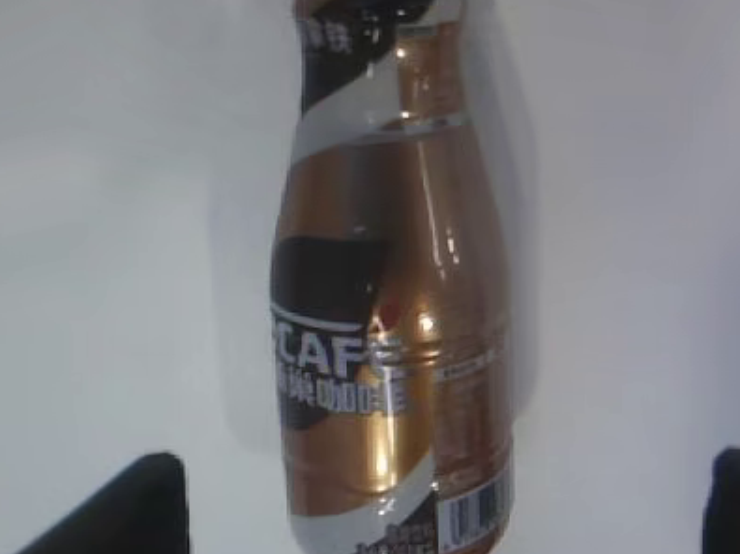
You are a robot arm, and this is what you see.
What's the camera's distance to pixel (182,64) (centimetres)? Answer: 23.5 cm
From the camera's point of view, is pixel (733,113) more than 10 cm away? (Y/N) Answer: Y
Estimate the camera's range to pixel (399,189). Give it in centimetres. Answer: 19.4 cm
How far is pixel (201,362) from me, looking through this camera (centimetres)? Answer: 26.3 cm
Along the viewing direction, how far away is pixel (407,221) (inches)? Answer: 7.6 in
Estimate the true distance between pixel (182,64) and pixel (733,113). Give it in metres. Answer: 0.140 m
